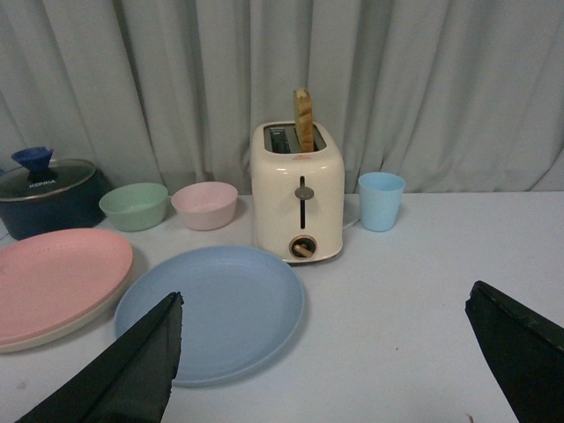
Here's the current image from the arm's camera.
estimated 3D distance, the surface at 137,259 to the surface at 395,50 = 20.6 in
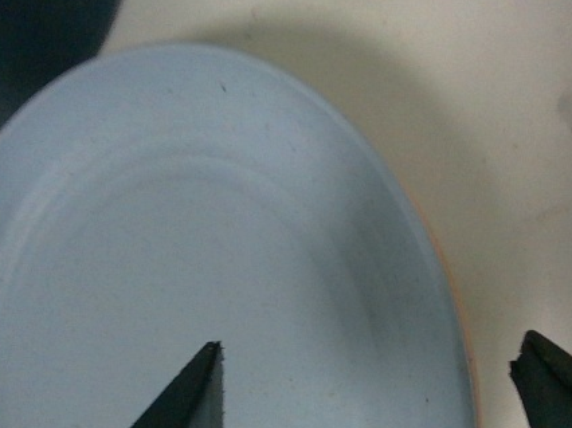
estimated 3D distance, the surface at 513,12 to the surface at 531,38 = 0.4 in
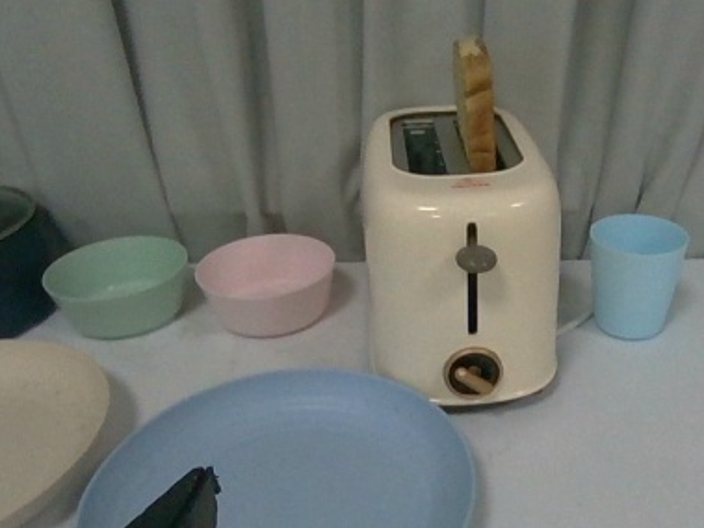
estimated 3D distance, the surface at 636,272 to the surface at 378,199 = 8.5 in
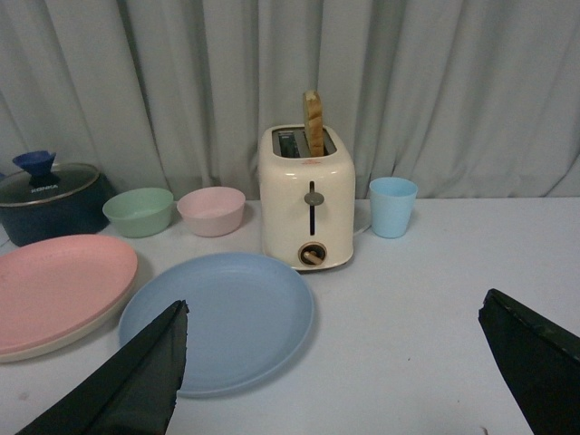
estimated 3D distance, the surface at 223,295 to the surface at 188,224 = 7.0 in
